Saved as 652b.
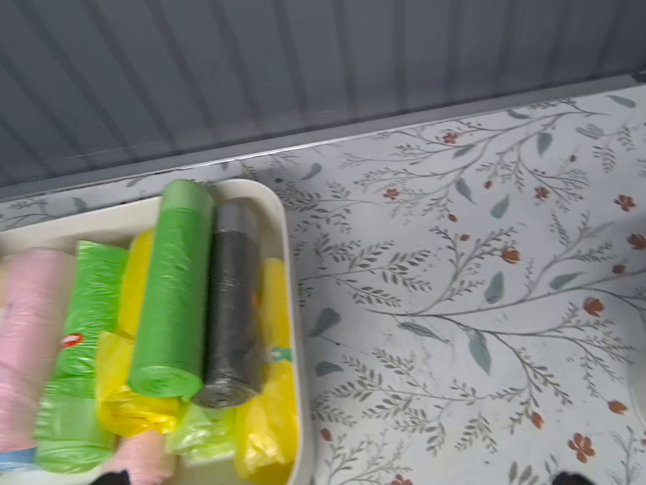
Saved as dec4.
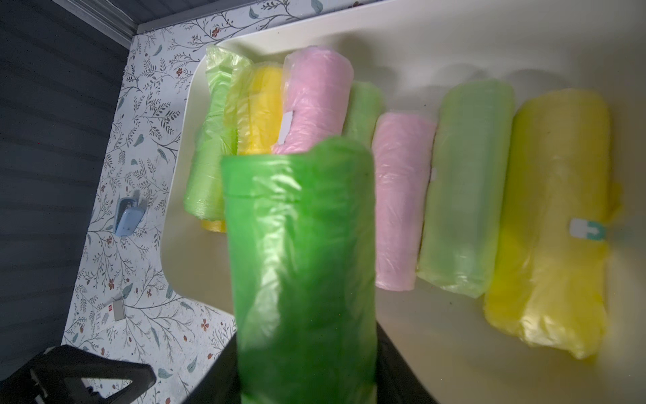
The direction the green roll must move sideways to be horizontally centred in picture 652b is right.
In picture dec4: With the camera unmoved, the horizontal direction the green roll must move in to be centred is left.
